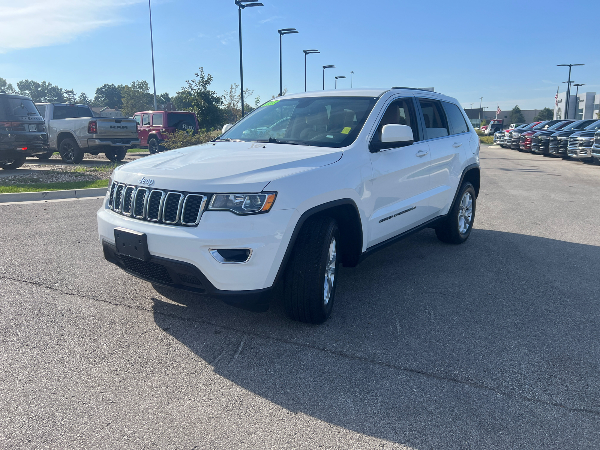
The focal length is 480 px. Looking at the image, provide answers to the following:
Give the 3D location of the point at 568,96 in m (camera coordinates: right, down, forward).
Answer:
(29.81, -14.29, 53.34)

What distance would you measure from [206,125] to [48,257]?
2391cm

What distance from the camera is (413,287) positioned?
4535 mm

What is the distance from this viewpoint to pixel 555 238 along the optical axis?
6.54 m

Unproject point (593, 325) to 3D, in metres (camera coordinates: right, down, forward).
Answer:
(2.27, 0.78, 3.72)

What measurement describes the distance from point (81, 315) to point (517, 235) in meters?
5.62

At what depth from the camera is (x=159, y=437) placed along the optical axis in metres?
2.36

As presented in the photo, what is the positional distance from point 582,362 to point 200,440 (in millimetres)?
2472

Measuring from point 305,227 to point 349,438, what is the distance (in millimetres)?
1495

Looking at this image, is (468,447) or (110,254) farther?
(110,254)

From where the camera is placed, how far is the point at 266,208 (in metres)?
3.06

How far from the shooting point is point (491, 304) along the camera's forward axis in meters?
4.14

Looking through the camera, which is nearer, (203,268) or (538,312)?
(203,268)

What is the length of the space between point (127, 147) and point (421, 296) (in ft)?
44.6

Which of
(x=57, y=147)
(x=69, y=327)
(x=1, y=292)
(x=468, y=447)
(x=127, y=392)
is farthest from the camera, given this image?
(x=57, y=147)

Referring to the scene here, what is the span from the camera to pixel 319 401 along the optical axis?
2688 mm

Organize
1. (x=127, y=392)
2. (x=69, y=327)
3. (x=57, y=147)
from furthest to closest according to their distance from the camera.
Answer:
(x=57, y=147)
(x=69, y=327)
(x=127, y=392)

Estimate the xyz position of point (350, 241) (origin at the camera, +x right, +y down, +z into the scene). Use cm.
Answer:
(41, 14, 393)

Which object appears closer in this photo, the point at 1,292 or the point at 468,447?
the point at 468,447

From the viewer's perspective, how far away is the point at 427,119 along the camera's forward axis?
5.25 meters

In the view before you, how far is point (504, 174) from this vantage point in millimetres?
15312

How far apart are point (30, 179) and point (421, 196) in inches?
373
